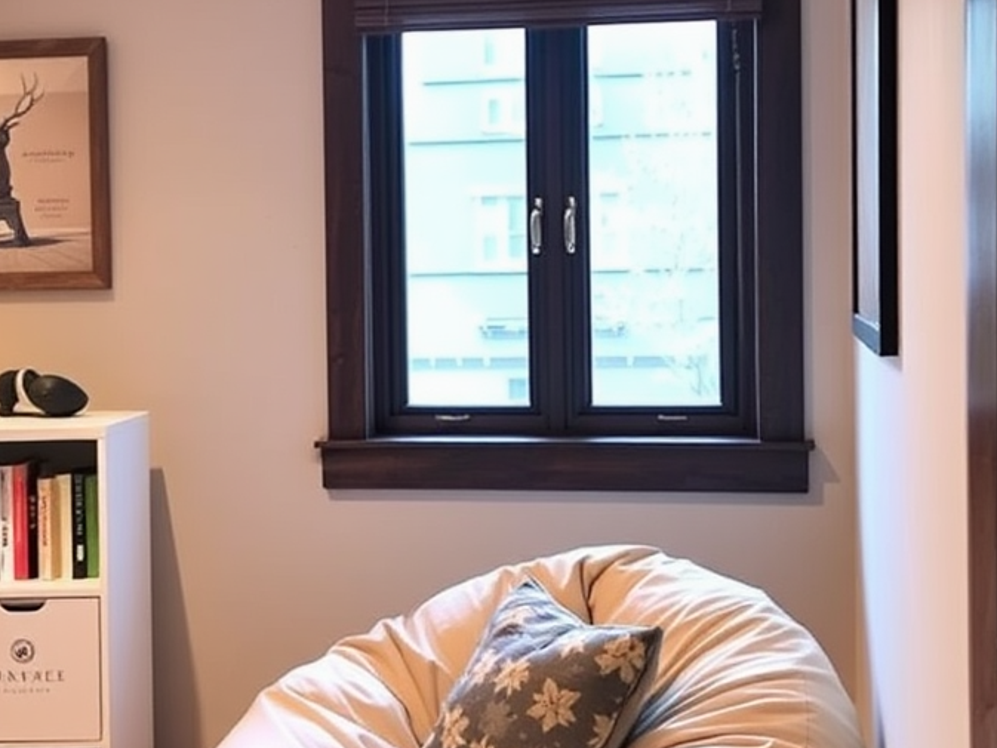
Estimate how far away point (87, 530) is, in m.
3.947
